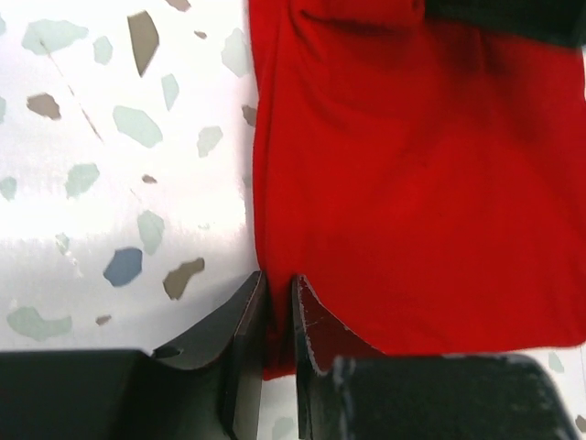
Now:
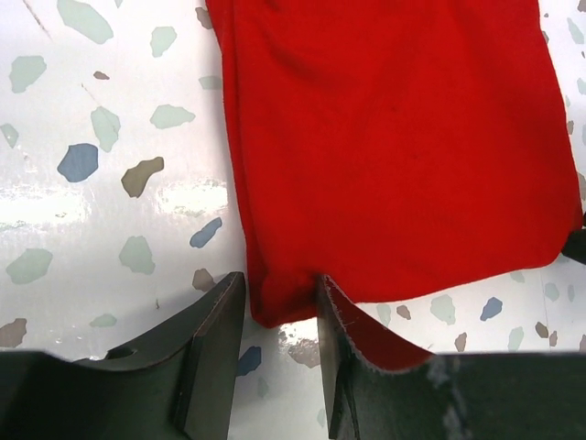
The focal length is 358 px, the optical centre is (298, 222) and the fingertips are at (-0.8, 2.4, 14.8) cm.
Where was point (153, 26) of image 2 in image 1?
[201, 126]
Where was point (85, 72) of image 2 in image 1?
[134, 177]
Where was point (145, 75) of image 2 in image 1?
[190, 176]
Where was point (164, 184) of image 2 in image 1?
[203, 287]
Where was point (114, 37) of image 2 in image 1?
[163, 140]
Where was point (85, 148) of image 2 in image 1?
[130, 252]
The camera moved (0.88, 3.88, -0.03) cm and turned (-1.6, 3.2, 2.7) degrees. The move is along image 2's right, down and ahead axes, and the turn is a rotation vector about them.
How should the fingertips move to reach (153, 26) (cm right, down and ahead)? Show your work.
Same point in image 1: (201, 126)
Lens distortion: small
Corrected for the turn = (201, 126) rotated by (1.6, -3.2, -2.7) degrees = (174, 119)
Disparity in y = 119 - 26 = 93 px
Pixels from centre = 119 - 222 = -103 px
Depth = (focal length × move down - pixels from centre × move ahead) / disparity = (358 × 3.88 - (-103) × (-0.03)) / 93 = (1389.04 - 3.09) / 93 = 1385.95 / 93 = 14.9 cm
Right of the camera ≈ -6.1 cm
Down from the camera ≈ -8.3 cm
Offset = (right, down, depth) - fingertips = (-6.1, -8.3, 14.9) - (-0.8, 2.4, 14.8) = (-5.3, -10.7, 0.1) cm
Would the fingertips close on that exact spot? no
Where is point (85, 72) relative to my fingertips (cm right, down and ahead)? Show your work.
Same point in image 1: (134, 177)
Lens distortion: small
Corrected for the turn = (134, 177) rotated by (1.6, -3.2, -2.7) degrees = (106, 174)
Disparity in y = 174 - 72 = 102 px
Pixels from centre = 174 - 222 = -48 px
Depth = (focal length × move down - pixels from centre × move ahead) / disparity = (358 × 3.88 - (-48) × (-0.03)) / 102 = (1389.04 - 1.44) / 102 = 1387.6 / 102 = 13.6 cm
Right of the camera = (x - centre x) × depth / focal length = (85 - 298) × 13.6 / 358 = -8.1 cm
Down from the camera = (y - centre y) × depth / focal length = (72 - 222) × 13.6 / 358 = -5.7 cm
Offset = (right, down, depth) - fingertips = (-8.1, -5.7, 13.6) - (-0.8, 2.4, 14.8) = (-7.3, -8.1, -1.2) cm
Would the fingertips close on that exact spot? no
